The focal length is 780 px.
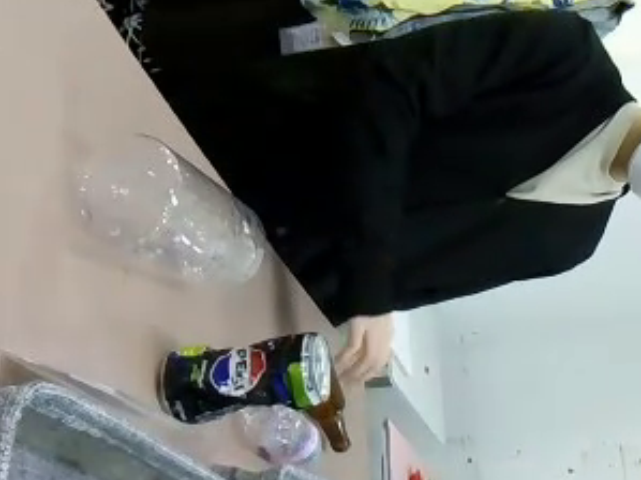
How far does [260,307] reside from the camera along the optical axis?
870 millimetres

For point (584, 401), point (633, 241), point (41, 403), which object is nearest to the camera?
point (41, 403)

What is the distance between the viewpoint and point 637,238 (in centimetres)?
321.4

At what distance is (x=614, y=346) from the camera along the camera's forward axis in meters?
3.771

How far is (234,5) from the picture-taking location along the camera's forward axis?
1.281 m

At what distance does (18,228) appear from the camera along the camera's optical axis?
447 millimetres

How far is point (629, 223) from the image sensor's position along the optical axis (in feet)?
10.243

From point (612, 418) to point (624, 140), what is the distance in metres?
3.038

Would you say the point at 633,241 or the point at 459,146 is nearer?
the point at 459,146

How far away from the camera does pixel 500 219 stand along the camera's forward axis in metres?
1.006

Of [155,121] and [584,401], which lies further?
[584,401]

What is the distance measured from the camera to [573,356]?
150.51 inches

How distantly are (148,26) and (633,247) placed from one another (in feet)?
8.576

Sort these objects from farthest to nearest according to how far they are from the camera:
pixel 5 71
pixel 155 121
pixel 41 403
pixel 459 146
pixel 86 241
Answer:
pixel 459 146 → pixel 155 121 → pixel 86 241 → pixel 5 71 → pixel 41 403

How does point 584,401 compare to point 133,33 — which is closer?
point 133,33

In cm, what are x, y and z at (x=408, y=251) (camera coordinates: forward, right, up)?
(102.1, 11.5, -1.5)

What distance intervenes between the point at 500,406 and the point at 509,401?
0.050 meters

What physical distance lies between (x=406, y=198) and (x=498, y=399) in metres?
3.123

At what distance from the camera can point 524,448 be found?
369.4cm

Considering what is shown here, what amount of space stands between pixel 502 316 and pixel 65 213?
12.055 ft

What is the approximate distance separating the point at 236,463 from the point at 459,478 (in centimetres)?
324.0

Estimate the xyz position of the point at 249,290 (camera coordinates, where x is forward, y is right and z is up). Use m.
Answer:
(0.836, -0.077, -0.053)

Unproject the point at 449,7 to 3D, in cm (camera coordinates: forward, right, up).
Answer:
(124.5, 20.7, 39.0)
